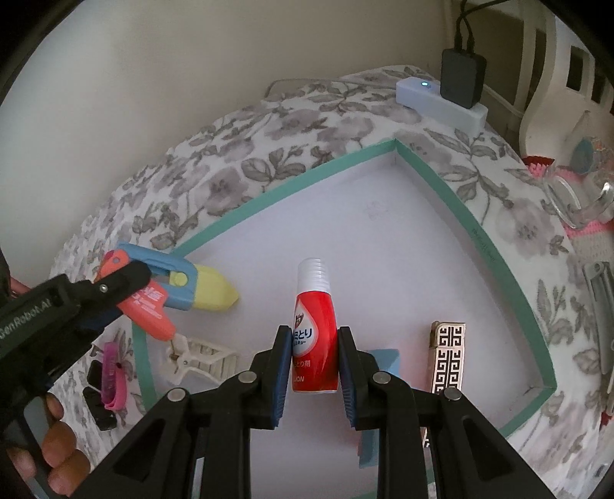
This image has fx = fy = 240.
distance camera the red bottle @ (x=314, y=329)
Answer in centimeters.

10.6 centimetres.

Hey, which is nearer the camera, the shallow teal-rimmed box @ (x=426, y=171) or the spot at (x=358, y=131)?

Closer: the shallow teal-rimmed box @ (x=426, y=171)

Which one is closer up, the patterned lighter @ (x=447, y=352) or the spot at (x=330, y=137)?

The patterned lighter @ (x=447, y=352) is in front.

